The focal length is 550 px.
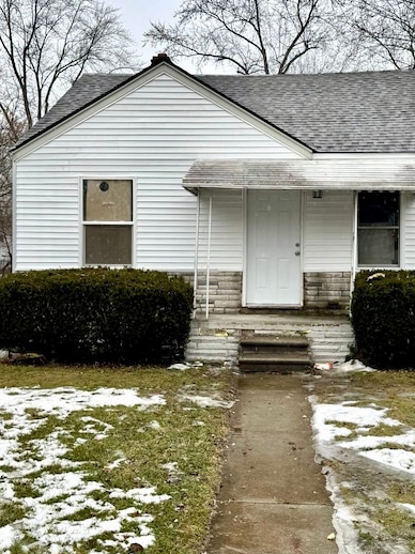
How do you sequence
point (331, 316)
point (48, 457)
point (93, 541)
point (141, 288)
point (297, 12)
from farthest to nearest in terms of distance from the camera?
point (297, 12), point (331, 316), point (141, 288), point (48, 457), point (93, 541)

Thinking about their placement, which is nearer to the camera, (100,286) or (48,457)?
(48,457)

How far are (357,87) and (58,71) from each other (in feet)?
66.8

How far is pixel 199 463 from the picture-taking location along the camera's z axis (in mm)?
4432

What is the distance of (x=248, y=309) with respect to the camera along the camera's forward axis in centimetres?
1001

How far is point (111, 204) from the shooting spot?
10.4 meters

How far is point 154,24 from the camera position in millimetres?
26111

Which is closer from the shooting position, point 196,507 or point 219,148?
point 196,507

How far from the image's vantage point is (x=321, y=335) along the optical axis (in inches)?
335

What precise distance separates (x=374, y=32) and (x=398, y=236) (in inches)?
415

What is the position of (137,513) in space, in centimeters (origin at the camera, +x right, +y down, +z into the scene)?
(-43, 146, 356)

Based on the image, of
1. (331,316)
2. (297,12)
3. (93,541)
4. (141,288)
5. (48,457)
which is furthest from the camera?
(297,12)

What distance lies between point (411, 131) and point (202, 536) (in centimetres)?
923

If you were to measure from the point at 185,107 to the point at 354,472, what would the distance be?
7.68 meters

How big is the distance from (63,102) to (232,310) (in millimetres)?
6090

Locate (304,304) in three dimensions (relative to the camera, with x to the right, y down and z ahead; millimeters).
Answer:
(1758, 486, 9957)

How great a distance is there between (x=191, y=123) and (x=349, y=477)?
7.55m

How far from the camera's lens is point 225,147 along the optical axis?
33.4ft

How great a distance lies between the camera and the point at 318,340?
8.43m

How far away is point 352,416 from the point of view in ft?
18.6

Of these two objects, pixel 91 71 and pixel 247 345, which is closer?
pixel 247 345

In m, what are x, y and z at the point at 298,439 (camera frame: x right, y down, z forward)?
(0.85, 1.48, 5.13)

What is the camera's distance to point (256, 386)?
715cm
